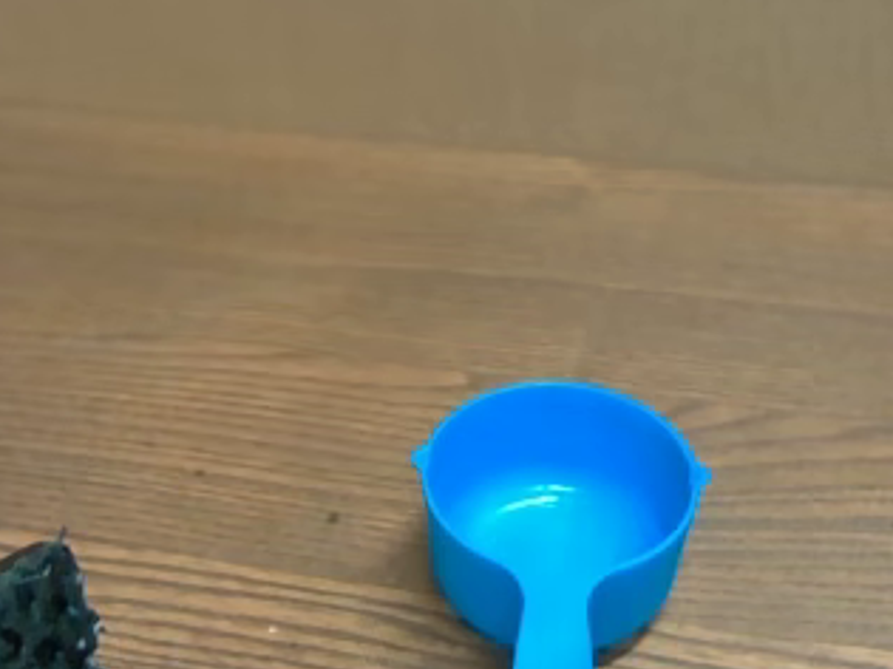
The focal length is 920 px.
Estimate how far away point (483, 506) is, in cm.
32.4
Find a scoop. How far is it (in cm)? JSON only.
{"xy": [562, 477], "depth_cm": 33.6}
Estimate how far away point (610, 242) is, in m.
0.525
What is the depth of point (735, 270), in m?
0.502
